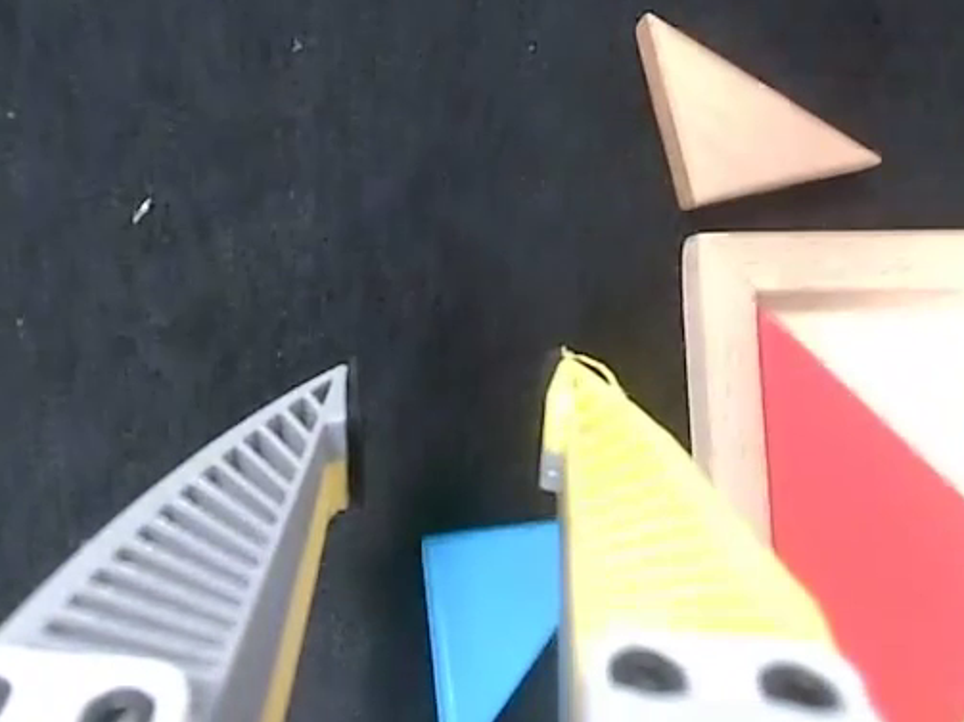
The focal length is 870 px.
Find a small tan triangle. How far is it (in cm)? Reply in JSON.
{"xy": [738, 138], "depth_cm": 15.0}
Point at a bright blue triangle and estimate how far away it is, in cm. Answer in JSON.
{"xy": [491, 579], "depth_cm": 14.0}
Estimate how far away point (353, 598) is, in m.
0.144
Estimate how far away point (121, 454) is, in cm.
14.6
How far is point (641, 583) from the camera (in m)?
0.088
